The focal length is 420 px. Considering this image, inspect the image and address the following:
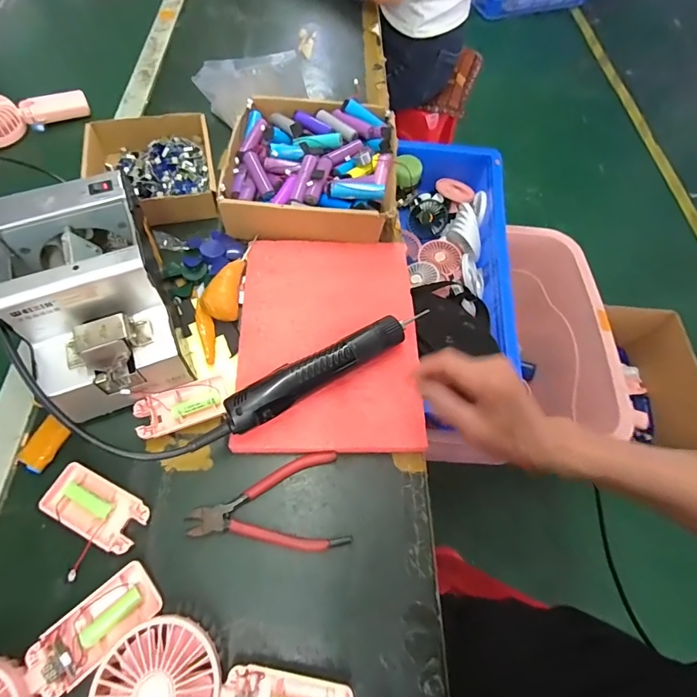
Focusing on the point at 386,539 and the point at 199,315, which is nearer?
the point at 386,539

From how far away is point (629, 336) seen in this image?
1.111 m

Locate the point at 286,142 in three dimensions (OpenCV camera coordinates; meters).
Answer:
(-0.086, -0.280, 0.542)

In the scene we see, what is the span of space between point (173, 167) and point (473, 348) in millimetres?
535

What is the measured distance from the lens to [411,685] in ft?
1.200

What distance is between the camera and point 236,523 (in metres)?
0.392

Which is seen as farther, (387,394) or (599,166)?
(599,166)

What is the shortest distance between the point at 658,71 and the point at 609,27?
319 millimetres

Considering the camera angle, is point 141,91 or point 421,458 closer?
point 421,458

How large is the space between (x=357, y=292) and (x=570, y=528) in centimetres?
91.0

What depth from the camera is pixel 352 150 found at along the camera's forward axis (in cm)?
52.8

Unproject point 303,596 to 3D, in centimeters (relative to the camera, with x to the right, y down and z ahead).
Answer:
(-4.1, 21.1, 38.1)

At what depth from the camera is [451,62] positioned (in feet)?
2.953

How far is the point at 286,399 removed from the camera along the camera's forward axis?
40.7 cm

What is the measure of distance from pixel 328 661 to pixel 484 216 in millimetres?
756

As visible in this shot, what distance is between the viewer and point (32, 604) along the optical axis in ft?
1.164

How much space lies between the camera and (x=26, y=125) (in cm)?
57.4

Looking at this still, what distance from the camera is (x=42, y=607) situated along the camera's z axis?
35.5 centimetres

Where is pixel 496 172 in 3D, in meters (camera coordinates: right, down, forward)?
(0.295, -0.360, 0.852)

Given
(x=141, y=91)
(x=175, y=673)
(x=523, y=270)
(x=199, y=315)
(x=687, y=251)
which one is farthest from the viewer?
(x=687, y=251)

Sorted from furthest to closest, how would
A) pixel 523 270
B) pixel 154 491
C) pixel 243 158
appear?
pixel 523 270
pixel 243 158
pixel 154 491

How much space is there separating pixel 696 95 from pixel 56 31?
6.715 feet

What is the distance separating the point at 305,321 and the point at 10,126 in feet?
1.787
